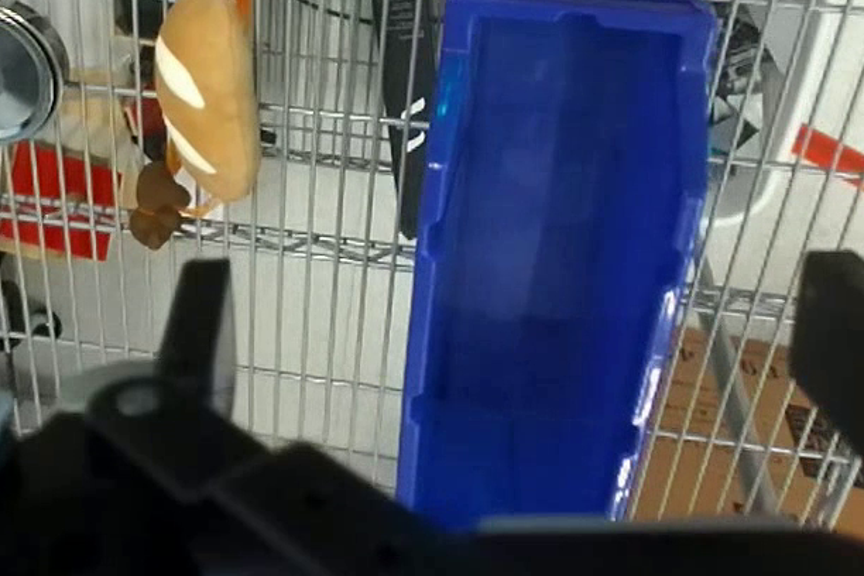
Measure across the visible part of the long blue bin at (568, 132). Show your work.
Real span: about 13.4 cm
Edge pixels: (418, 247), (685, 272)
Apparent span = sqrt((685 - 418)^2 + (272 - 247)^2) = 268 px
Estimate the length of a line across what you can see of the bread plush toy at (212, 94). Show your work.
Real span: about 5.8 cm
Edge pixels: (158, 100), (255, 91)
Apparent span = sqrt((255 - 158)^2 + (100 - 91)^2) = 97 px
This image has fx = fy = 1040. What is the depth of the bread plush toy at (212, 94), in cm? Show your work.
Depth = focal length * real span / apparent span = 1040 * 5.8 / 97 = 62.2 cm
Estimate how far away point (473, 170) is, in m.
0.65
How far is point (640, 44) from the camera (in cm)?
56.7
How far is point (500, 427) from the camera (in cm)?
71.0
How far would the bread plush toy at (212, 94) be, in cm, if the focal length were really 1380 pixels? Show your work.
Depth = focal length * real span / apparent span = 1380 * 5.8 / 97 = 82.5 cm
